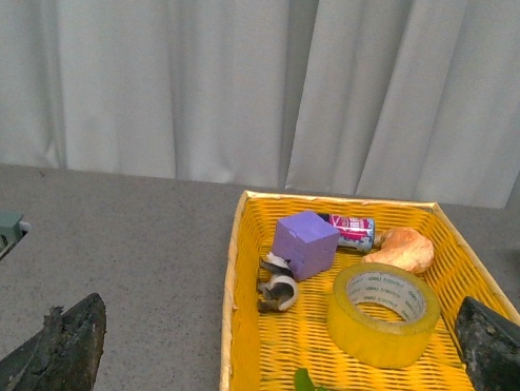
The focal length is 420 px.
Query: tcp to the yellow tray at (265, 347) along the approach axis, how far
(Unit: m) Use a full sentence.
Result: Measured along the approach axis, the fingertips are short of the yellow tray at (265, 347) by 0.240 m.
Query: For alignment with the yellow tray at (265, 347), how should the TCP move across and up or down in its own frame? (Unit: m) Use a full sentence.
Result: The alignment correction needed for the yellow tray at (265, 347) in gripper coordinates is 0.019 m to the right and 0.255 m down.
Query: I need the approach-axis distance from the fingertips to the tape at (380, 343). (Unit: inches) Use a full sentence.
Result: For the fingertips to be even with the tape at (380, 343), the arm must advance 8.7 in.
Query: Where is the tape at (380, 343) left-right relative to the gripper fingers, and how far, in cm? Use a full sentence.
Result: The left/right gap between the gripper fingers and the tape at (380, 343) measures 12.9 cm to the right.
